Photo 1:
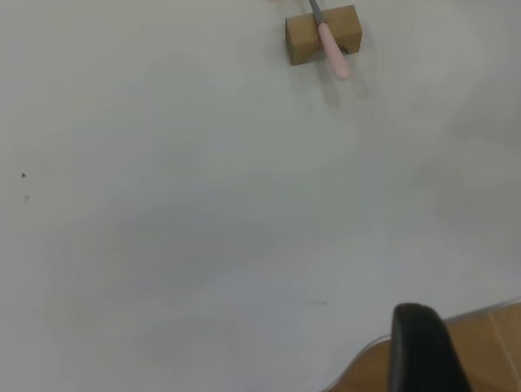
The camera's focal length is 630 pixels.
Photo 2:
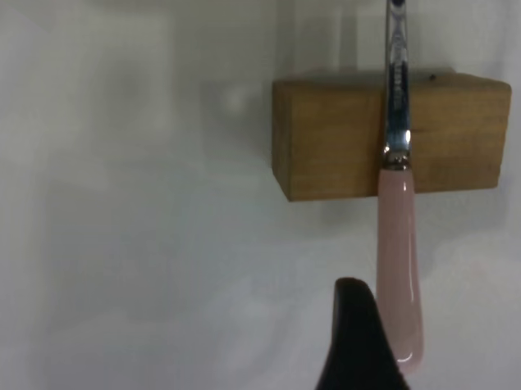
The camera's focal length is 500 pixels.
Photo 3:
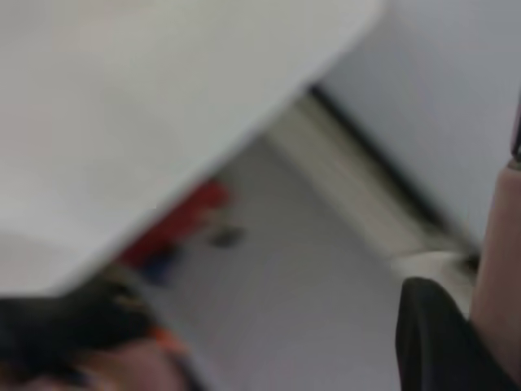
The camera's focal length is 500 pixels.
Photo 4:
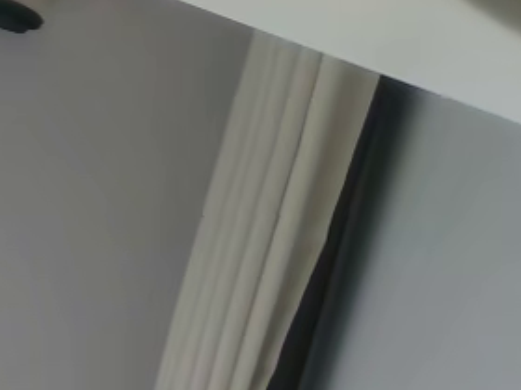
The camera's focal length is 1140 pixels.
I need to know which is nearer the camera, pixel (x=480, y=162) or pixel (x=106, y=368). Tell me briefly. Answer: That would be pixel (x=480, y=162).
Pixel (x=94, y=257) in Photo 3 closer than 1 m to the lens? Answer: yes
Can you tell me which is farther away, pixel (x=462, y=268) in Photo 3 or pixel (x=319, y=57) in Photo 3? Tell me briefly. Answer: Pixel (x=462, y=268) in Photo 3 is the farther one.
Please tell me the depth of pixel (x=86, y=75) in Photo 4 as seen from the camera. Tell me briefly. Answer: Looks like 1.456 m.
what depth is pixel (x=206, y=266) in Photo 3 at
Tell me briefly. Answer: Looks like 1.567 m.
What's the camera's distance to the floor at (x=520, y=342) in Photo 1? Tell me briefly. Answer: The camera is 1.247 m from the floor at (x=520, y=342) in Photo 1.
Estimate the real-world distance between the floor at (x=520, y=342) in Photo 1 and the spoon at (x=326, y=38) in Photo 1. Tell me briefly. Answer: ~0.966 m
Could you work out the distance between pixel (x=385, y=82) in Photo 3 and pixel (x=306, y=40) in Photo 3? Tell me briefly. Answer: About 0.373 m, straight-line.
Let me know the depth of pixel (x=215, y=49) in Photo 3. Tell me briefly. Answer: It's roughly 0.495 m from the lens.
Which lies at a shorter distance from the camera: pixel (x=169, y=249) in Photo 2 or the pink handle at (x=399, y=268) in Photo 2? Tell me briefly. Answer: The closer one is the pink handle at (x=399, y=268) in Photo 2.
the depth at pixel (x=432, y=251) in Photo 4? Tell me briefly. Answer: The depth is 1.047 m.
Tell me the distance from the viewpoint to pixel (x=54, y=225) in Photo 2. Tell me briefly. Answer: I'd say 0.162 m.
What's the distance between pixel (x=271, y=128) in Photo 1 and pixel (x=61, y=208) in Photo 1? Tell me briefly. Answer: Somewhere around 0.174 m.
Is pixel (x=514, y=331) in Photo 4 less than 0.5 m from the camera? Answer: no
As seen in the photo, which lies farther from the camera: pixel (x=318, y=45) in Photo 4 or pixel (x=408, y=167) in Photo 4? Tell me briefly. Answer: Pixel (x=408, y=167) in Photo 4 is farther.
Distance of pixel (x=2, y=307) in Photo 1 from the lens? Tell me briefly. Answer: Roughly 0.460 m from the viewpoint.
